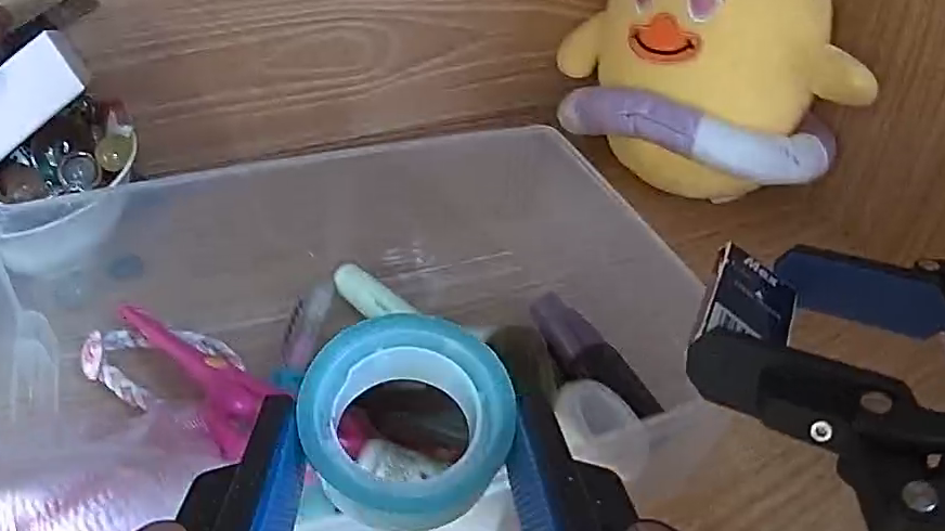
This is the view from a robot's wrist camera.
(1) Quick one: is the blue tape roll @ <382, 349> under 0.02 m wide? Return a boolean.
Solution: false
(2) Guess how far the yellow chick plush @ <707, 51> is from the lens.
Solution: 31.9 cm
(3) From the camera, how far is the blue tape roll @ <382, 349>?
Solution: 12.1 cm
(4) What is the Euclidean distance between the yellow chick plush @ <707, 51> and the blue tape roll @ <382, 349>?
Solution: 28.5 cm
